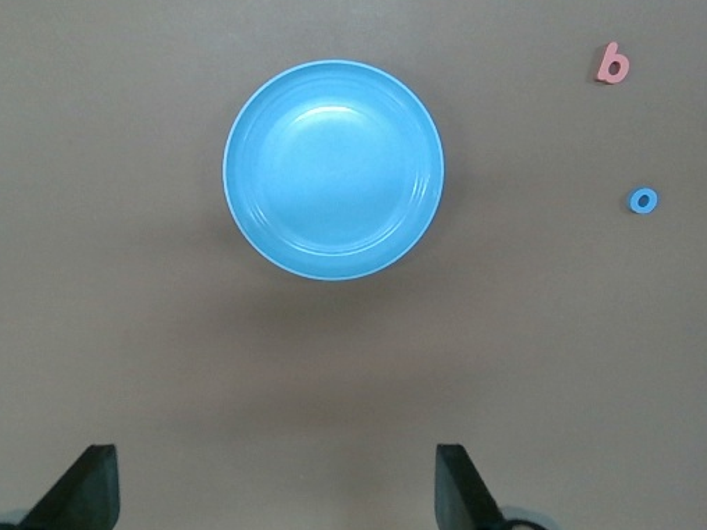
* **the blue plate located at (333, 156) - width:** 0.197 meters.
